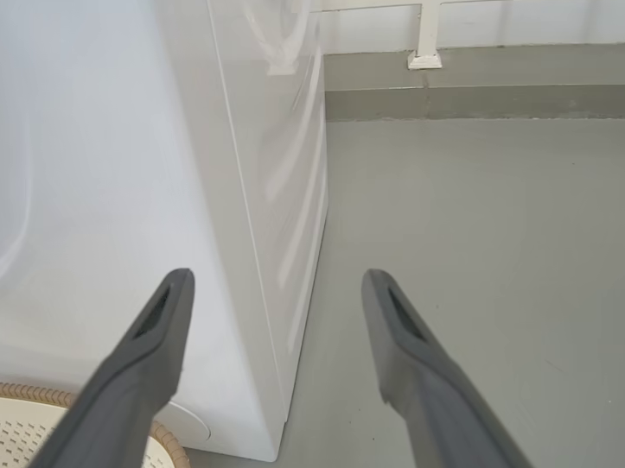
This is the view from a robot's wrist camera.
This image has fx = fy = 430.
Is the washing machine at (100, 119) in front of the spot at (213, 237), as seen from the camera?
A. Yes
B. No
Answer:
A
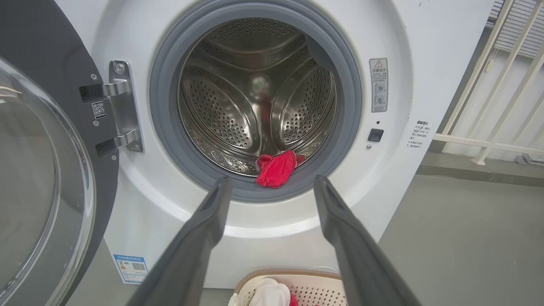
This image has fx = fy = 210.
Is the spot at (277, 249) in front of the steel hinge at (120, 106), as seen from the camera?
A. No
B. Yes
Answer:
A
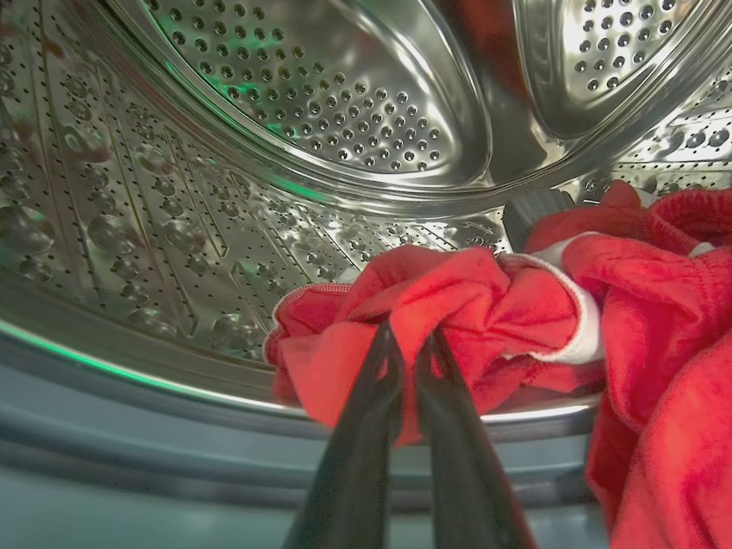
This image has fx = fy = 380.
Is the spot at (227, 390) in front of the spot at (200, 462), as seen from the camera?
A. No
B. Yes
Answer:
A
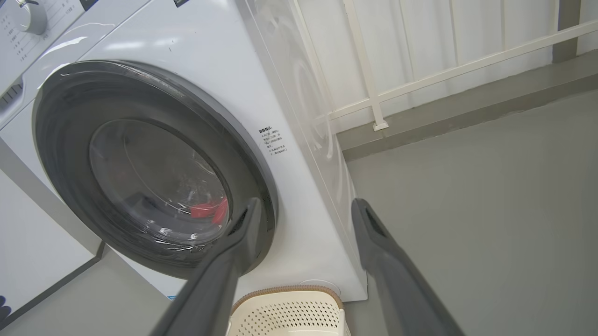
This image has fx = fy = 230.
Is the low grey kerb at (467, 112) in front of the spot at (59, 170), as seen from the camera?
A. No
B. Yes
Answer:
A
